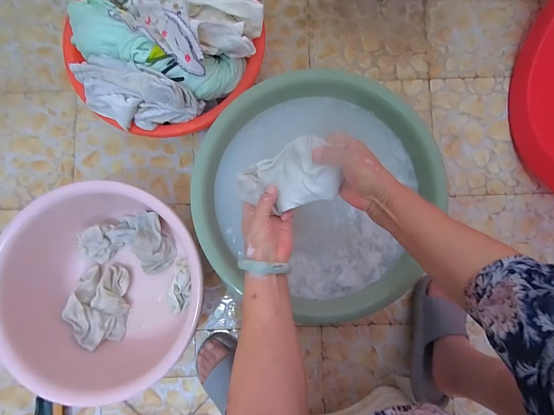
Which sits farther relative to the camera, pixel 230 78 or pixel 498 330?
pixel 230 78

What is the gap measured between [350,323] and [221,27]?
25.76 inches

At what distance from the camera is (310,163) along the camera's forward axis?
0.372 m

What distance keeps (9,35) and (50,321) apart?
72.6cm

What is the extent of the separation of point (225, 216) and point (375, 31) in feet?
1.961

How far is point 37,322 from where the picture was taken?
0.527 m

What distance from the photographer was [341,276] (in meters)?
0.503

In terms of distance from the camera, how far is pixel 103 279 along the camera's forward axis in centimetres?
60.5

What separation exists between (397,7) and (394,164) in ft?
1.464

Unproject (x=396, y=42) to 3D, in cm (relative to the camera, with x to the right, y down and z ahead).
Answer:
(30.0, -41.5, 66.7)

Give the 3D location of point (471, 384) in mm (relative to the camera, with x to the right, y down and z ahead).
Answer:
(335, 305, 458)

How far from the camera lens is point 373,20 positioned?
675 millimetres

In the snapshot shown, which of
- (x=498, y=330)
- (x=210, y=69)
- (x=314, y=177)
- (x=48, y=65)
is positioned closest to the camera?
(x=498, y=330)

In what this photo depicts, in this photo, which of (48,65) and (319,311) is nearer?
(319,311)

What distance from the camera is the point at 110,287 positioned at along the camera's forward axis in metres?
0.608

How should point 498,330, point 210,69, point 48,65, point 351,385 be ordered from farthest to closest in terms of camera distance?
1. point 48,65
2. point 351,385
3. point 210,69
4. point 498,330

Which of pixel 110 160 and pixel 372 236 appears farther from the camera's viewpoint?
pixel 110 160

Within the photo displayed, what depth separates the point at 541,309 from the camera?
223 millimetres

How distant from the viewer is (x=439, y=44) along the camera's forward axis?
2.160ft

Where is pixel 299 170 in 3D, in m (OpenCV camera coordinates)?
(0.033, -0.054, 0.384)

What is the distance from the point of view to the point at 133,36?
46.8 cm

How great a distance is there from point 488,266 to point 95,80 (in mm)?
650

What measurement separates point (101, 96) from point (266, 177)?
0.345 m
